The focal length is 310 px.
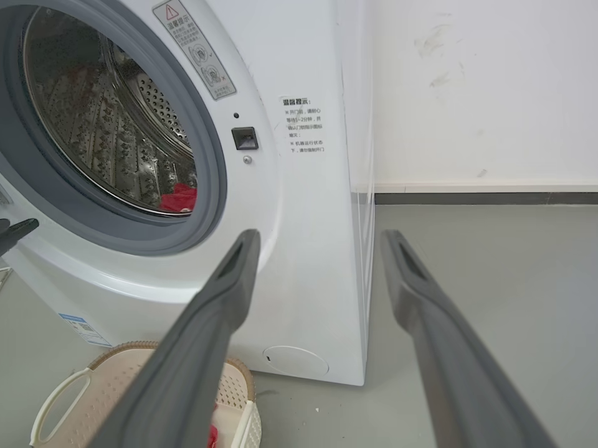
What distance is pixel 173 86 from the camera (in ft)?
0.913

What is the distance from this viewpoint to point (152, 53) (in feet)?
0.869

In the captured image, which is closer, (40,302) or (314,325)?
(314,325)

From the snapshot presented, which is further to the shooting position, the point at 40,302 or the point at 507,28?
the point at 40,302

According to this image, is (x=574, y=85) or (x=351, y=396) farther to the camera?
(x=574, y=85)

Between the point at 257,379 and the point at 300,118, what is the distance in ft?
1.742

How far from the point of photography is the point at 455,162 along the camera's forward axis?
2.782 feet

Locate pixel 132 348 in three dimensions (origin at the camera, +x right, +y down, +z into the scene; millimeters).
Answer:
(-283, 211, 534)

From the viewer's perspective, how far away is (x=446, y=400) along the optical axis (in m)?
0.061

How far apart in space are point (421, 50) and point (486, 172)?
38.2cm

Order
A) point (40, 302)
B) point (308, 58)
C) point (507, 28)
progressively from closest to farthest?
point (308, 58) → point (507, 28) → point (40, 302)

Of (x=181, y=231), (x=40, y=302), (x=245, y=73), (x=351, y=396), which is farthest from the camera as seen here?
(x=40, y=302)

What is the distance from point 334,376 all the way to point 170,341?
529 millimetres

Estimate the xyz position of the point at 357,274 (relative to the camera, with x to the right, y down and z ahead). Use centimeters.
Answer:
(7.0, 6.0, 36.7)

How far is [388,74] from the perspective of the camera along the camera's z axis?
757 millimetres

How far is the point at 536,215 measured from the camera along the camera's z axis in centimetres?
83.1

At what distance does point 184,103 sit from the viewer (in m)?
0.287

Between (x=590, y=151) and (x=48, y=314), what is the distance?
59.33 inches

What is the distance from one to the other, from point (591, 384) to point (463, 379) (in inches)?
26.77

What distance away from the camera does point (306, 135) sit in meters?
0.260

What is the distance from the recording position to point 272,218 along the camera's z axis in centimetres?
34.5

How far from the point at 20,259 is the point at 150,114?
42.2 cm

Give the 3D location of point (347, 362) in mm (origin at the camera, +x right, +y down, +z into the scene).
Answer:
(78, 222, 492)
